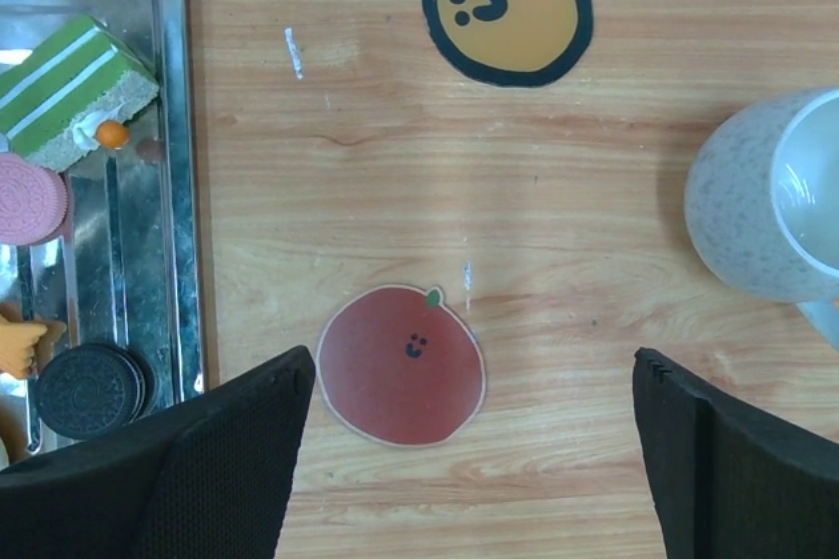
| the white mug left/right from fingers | 171 mm to the right |
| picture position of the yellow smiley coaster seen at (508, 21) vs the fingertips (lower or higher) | higher |
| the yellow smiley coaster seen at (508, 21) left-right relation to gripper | right |
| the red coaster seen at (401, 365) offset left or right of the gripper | 44 mm to the left |
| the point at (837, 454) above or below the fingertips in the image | below |
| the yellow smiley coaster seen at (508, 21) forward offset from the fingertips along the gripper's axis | 216 mm |
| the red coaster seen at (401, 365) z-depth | 297 mm |
